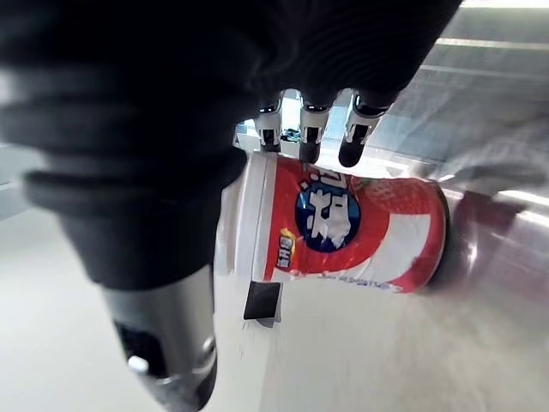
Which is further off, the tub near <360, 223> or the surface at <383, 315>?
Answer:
The surface at <383, 315> is the farther one.
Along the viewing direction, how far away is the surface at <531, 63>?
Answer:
The depth is 0.122 meters.
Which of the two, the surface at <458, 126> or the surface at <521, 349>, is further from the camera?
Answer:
The surface at <458, 126>.
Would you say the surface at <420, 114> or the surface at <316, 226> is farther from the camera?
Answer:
The more distant is the surface at <420, 114>.
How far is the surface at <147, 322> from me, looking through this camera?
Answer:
Close to 0.064 meters.
